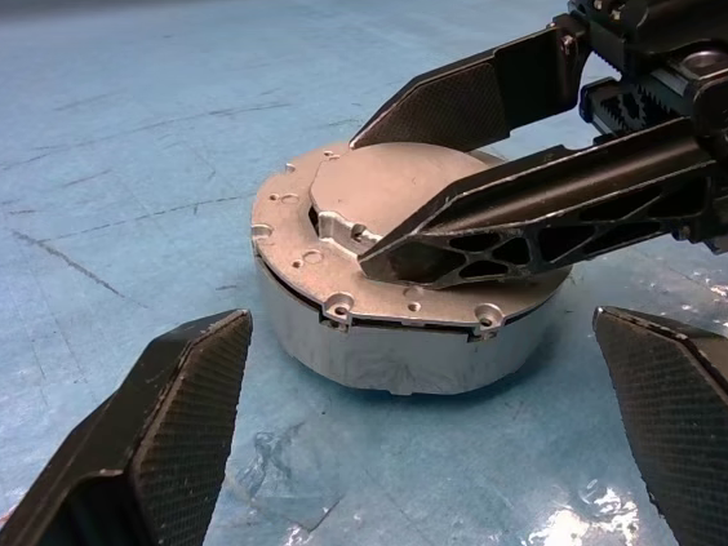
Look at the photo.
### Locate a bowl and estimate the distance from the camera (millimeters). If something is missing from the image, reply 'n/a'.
n/a

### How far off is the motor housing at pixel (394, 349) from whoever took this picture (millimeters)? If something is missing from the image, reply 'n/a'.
122

